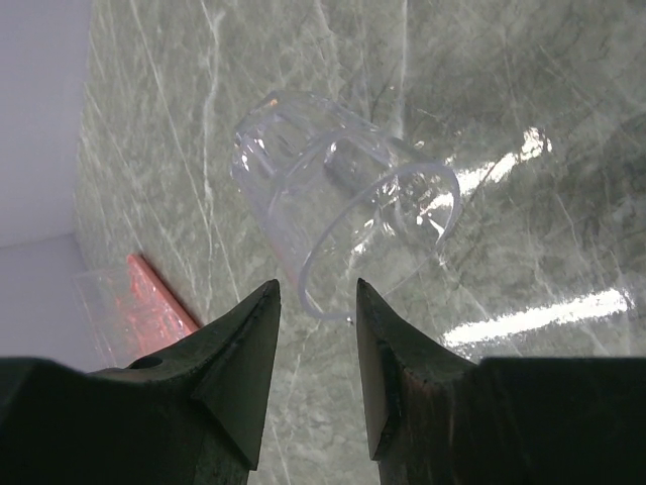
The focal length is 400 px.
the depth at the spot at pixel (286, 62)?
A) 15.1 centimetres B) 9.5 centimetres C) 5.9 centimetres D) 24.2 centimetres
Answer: D) 24.2 centimetres
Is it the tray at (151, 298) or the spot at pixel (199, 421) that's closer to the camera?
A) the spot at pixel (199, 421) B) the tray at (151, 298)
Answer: A) the spot at pixel (199, 421)
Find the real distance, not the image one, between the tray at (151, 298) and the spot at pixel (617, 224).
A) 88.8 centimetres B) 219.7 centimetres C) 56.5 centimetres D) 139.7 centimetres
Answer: C) 56.5 centimetres
